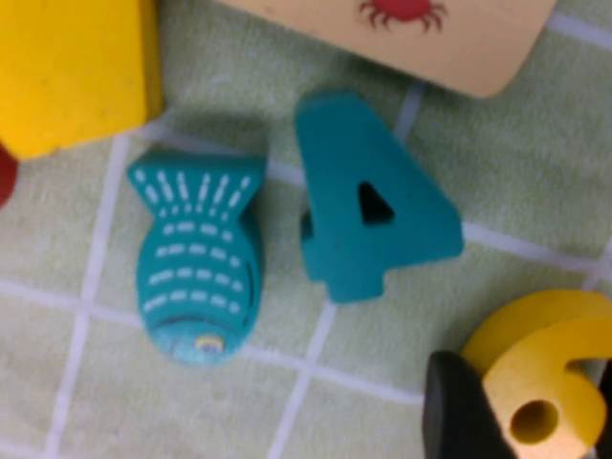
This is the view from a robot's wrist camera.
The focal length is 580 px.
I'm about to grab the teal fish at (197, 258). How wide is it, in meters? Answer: 0.025 m
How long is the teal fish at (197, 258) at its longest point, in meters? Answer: 0.044 m
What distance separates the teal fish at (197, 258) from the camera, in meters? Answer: 0.117 m
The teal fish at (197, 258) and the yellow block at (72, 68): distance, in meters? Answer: 0.042 m
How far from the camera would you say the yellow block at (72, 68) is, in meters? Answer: 0.102 m
